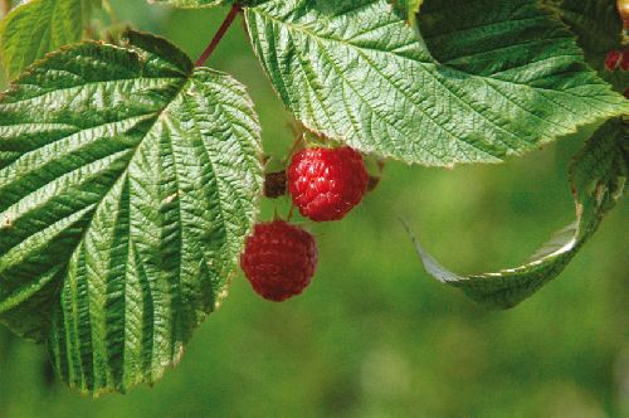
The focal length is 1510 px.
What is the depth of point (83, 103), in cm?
33.1
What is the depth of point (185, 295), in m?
0.329
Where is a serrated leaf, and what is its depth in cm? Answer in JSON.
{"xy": [554, 256], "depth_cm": 33.2}
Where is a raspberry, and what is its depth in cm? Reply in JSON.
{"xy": [279, 259], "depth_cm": 37.8}
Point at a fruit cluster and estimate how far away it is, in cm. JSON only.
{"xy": [315, 202], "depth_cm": 34.6}
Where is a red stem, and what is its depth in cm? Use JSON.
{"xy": [219, 34], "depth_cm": 33.5}
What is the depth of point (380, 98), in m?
0.322
